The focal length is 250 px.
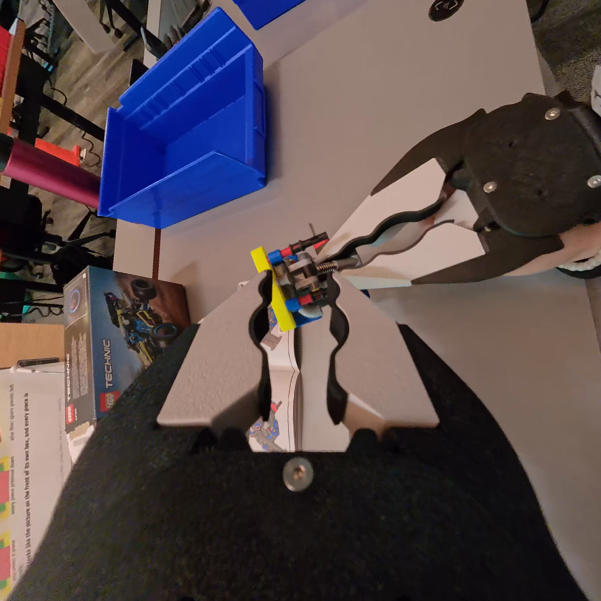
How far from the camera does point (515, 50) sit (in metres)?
0.249

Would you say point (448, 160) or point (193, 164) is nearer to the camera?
point (448, 160)

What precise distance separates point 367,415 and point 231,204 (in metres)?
0.424

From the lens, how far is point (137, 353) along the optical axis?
1.102ft

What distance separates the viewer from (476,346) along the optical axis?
0.771ft

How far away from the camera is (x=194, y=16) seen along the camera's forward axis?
581 millimetres

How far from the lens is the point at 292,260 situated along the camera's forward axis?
172 millimetres

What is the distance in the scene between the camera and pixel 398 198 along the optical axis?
0.512ft

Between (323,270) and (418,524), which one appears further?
(323,270)

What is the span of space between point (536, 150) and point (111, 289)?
17.15 inches

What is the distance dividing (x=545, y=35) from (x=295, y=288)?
1.422 metres

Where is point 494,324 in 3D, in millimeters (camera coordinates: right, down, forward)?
(178, 22, 230)

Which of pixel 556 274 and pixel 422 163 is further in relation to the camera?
pixel 556 274

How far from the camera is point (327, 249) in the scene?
6.85 inches

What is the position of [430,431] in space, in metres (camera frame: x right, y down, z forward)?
(0.032, 0.032, 0.062)

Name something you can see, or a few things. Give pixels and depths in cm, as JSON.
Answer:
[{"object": "small brick model", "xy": [294, 286], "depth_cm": 16.0}]

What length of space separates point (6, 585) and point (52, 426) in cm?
17.5

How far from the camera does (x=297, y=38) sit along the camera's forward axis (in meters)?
0.435
